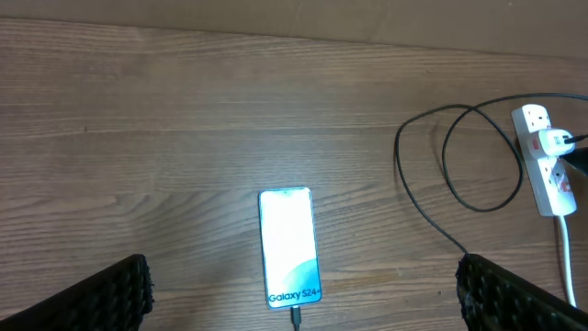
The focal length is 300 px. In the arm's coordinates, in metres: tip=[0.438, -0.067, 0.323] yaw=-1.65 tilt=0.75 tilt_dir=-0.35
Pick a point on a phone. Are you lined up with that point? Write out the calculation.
Phone: pixel (288, 238)
Going straight down, the gripper lands at: (234, 250)
Gap right in the image ≈ 0.074 m
Gap up in the image ≈ 0.018 m
Image right, in the arm's axes = (cos(yaw), sin(yaw)) = (cos(-1.65), sin(-1.65)) = (-0.079, -0.997)
Image up, in the arm's axes = (-sin(yaw), cos(yaw)) = (0.997, -0.079)
Move = gap right × image right + gap up × image up = 0.074 × (-0.079, -0.997) + 0.018 × (0.997, -0.079) = (0.012, -0.075) m
New position = tip + move = (0.438, -0.067) + (0.012, -0.075) = (0.450, -0.142) m
Length of the move = √(0.012² + (-0.075)²) = 0.076 m
Lined up (within 0.02 m)? 0.076 ≥ 0.02, so no
